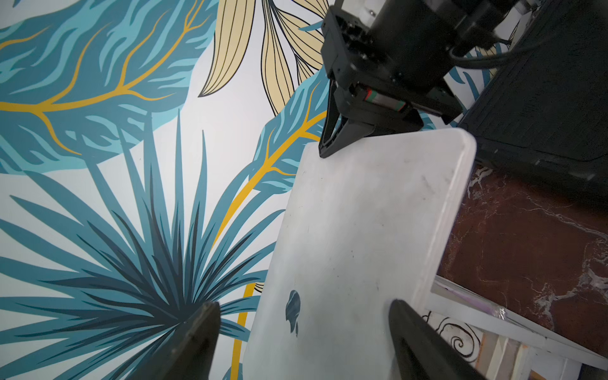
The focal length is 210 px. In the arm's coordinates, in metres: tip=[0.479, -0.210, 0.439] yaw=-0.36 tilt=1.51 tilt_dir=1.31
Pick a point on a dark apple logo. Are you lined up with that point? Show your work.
Dark apple logo: pixel (293, 313)
Going straight down, the gripper lands at: (368, 332)
Gap right in the image ≈ -0.086 m
Gap up in the image ≈ 0.051 m
Image right, in the arm's axes = (cos(yaw), sin(yaw)) = (cos(-0.36), sin(-0.36)) = (0.936, -0.352)
Image up, in the arm's axes = (-sin(yaw), cos(yaw)) = (0.352, 0.936)
Move = gap right * image right + gap up * image up = -0.086 * (0.936, -0.352) + 0.051 * (0.352, 0.936) = (-0.063, 0.078) m
New position = tip + move = (0.479, -0.210) + (-0.063, 0.078) = (0.416, -0.132) m
Length of the move = sqrt((-0.063)^2 + 0.078^2) = 0.100 m
Lined up (within 0.02 m)? 0.100 >= 0.02, so no
